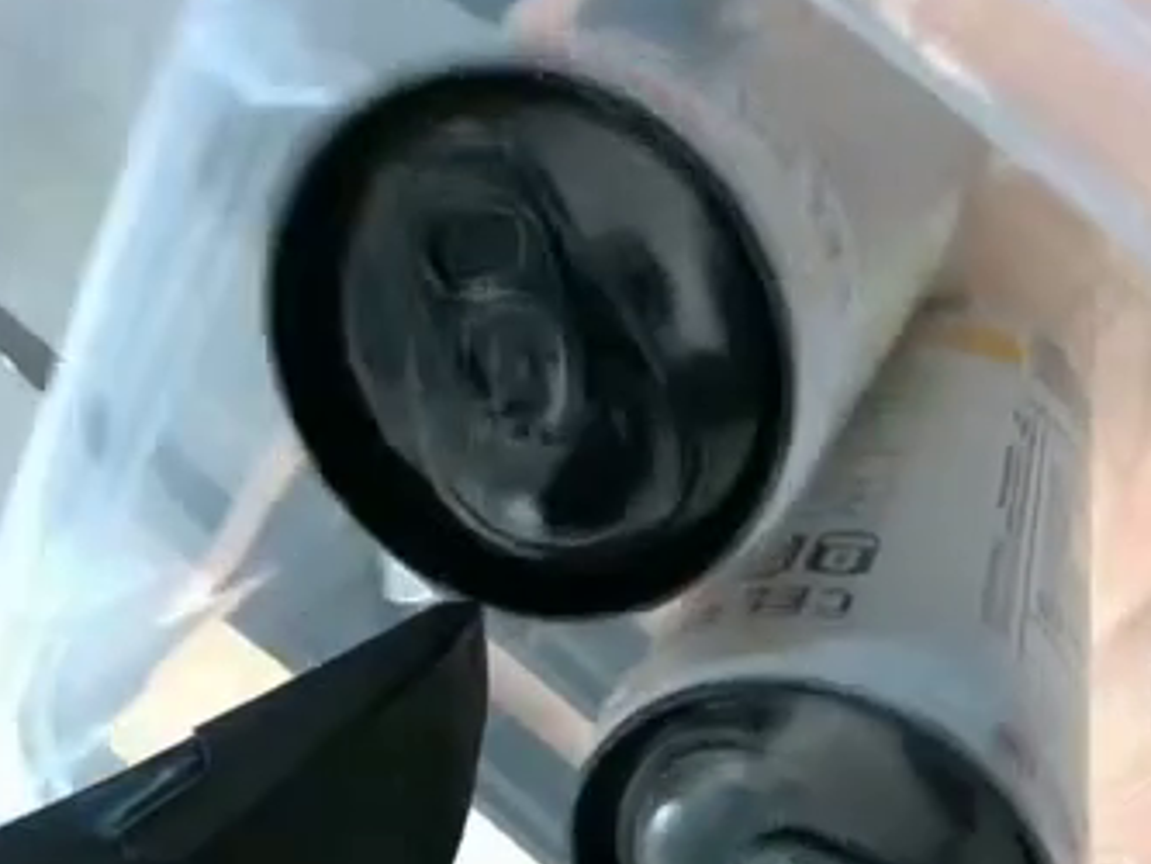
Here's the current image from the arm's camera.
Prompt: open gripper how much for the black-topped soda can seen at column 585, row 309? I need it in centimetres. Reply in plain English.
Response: 6.0 centimeters or so.

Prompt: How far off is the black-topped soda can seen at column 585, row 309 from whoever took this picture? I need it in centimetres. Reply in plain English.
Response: About 11.1 centimeters from the camera.

